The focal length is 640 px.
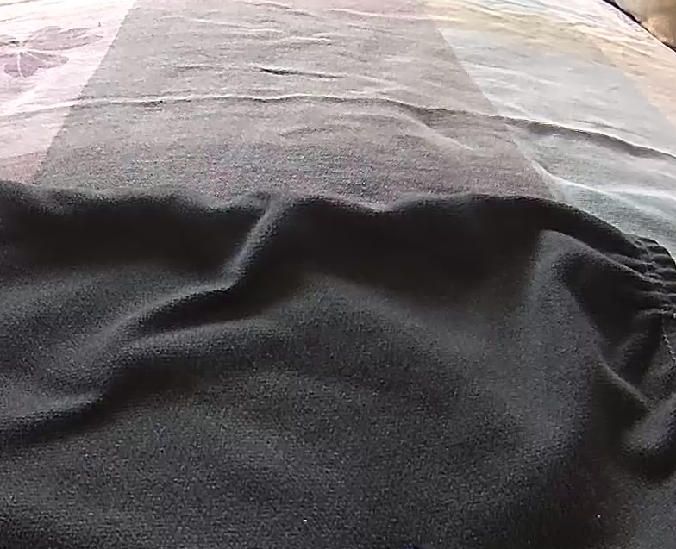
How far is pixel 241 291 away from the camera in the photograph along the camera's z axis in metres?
0.203

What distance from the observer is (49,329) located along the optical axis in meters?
0.185

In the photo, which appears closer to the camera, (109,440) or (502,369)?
(109,440)

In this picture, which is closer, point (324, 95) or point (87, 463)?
point (87, 463)

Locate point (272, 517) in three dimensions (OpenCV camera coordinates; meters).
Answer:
(-0.015, 0.059, 0.148)

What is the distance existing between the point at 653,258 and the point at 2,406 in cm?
22.9

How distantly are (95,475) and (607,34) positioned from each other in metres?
0.663

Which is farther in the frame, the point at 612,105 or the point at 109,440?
the point at 612,105

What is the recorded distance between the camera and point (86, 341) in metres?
0.183

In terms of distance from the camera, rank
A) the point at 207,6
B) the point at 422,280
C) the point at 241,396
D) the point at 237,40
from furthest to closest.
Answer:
1. the point at 207,6
2. the point at 237,40
3. the point at 422,280
4. the point at 241,396

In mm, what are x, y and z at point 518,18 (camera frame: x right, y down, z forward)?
(184, -254, 580)

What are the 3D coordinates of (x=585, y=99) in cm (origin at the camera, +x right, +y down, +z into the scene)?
(18.3, -13.2, 43.3)

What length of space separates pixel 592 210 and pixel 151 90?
24.2 cm

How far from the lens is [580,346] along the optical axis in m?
0.194

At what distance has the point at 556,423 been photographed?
175 millimetres

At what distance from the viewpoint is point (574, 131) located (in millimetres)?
378

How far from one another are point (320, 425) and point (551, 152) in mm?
241

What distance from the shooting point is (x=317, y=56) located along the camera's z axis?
0.408 m

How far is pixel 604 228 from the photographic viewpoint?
0.754ft

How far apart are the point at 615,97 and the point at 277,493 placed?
42.6 centimetres

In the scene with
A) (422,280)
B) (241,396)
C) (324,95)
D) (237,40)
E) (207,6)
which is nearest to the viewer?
(241,396)

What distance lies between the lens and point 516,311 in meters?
0.214

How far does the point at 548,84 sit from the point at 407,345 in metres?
0.325
